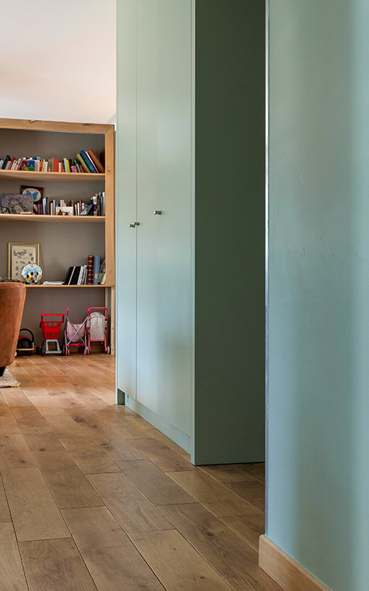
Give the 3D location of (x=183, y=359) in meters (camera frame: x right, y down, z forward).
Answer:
(0.00, 0.27, 2.81)

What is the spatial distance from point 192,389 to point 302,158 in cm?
138

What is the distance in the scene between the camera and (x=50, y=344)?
24.9 ft

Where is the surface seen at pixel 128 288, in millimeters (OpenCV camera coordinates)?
(-321, -37, 3829)

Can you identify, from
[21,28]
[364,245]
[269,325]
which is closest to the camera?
[364,245]

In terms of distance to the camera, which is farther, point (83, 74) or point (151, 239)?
point (83, 74)

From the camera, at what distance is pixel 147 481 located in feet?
7.91

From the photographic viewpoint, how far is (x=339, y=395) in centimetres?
134

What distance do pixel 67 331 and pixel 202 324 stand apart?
5.08 metres

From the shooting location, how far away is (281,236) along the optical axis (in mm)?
1605

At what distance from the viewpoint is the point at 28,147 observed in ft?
25.8

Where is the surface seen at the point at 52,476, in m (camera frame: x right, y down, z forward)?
(-0.49, 0.67, 2.47)

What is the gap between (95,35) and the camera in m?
4.97

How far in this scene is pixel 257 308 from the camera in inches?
107

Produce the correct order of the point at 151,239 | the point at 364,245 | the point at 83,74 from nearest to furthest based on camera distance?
the point at 364,245, the point at 151,239, the point at 83,74

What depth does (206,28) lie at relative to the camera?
8.73 feet

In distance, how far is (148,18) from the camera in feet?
11.1

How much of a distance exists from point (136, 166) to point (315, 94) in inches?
91.1

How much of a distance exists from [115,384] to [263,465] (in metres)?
2.32

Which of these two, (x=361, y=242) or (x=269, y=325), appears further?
(x=269, y=325)

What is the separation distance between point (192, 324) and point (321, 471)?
1.33 metres

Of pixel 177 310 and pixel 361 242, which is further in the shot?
pixel 177 310

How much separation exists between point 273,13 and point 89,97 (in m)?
5.27
